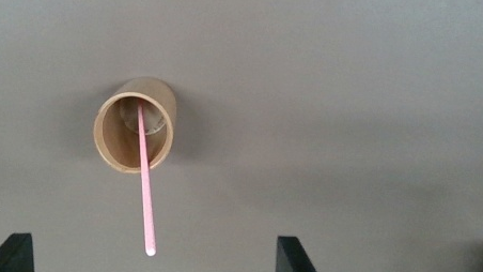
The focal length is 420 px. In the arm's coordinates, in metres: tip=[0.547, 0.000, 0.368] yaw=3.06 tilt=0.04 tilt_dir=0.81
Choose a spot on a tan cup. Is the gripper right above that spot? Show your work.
Tan cup: at (115, 126)
Going straight down, the gripper lands at: (181, 99)
Error right in the picture ≈ -0.075 m
Error up in the picture ≈ -0.023 m
Picture right, in the arm's axes = (cos(yaw), sin(yaw)) = (cos(3.06), sin(3.06)) = (-0.997, 0.082)
Picture up, in the arm's axes = (-sin(yaw), cos(yaw)) = (-0.082, -0.997)
Move = error right × picture right + error up × picture up = -0.075 × (-0.997, 0.082) + (-0.023) × (-0.082, -0.997) = (0.077, 0.017) m
New position = tip + move = (0.547, 0.000) + (0.077, 0.017) = (0.624, 0.017) m
Distance to move = √(0.077² + 0.017²) = 0.079 m
Lined up (within 0.02 m)? 0.079 ≥ 0.02, so no
